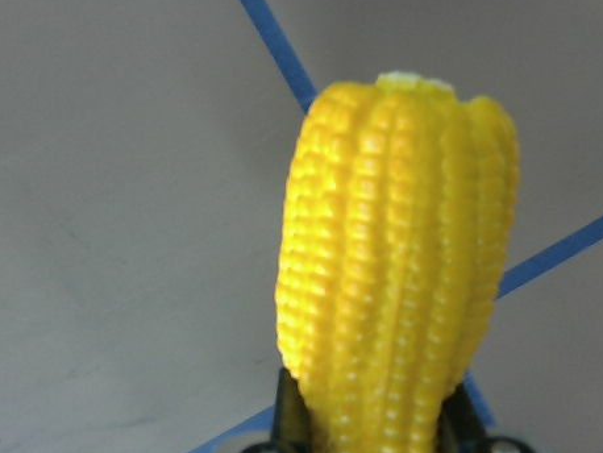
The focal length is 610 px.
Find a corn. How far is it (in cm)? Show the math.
Pixel: (403, 177)
Edges: (278, 274), (492, 304)
Size in the image = sqrt((492 - 278)^2 + (304 - 274)^2) = 216 px
Physical size: about 4.7 cm
Depth = focal length * physical size / size in the image = 610 * 4.7 / 216 = 13.3 cm
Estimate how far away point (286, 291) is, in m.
0.136
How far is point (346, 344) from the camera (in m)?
0.127
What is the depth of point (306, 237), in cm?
13.1
